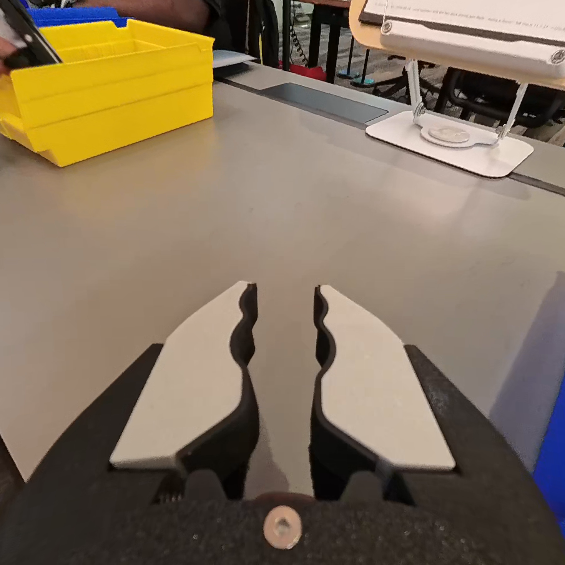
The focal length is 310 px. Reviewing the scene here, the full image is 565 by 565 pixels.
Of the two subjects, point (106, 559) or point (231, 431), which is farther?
point (231, 431)

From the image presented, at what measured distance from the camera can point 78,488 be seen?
5.4cm

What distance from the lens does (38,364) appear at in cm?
21.2

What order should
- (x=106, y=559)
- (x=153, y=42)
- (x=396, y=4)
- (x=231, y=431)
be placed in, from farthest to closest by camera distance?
(x=153, y=42), (x=396, y=4), (x=231, y=431), (x=106, y=559)

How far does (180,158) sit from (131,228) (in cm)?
16.7

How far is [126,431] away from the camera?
0.07m

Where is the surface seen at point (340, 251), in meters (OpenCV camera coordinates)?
(0.058, -0.029, 0.313)

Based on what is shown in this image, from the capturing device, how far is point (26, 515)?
5.0cm

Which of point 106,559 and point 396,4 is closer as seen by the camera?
point 106,559

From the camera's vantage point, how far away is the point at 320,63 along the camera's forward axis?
3.41m

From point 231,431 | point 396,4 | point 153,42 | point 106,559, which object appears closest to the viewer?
point 106,559

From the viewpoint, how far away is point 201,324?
0.10 m

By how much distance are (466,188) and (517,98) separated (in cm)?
11.9

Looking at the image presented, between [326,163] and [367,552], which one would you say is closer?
[367,552]

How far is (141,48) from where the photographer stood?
60.4cm

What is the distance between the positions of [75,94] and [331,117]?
1.291 ft

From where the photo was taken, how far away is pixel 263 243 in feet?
1.04

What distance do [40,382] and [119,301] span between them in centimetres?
7.8

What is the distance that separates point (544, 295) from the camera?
27.3cm

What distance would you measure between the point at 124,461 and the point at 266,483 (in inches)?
5.09

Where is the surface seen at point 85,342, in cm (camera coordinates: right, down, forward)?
(-14.4, 4.6, 22.6)

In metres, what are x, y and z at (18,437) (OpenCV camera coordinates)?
(-0.156, 0.092, 0.176)

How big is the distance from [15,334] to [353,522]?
27.9 cm
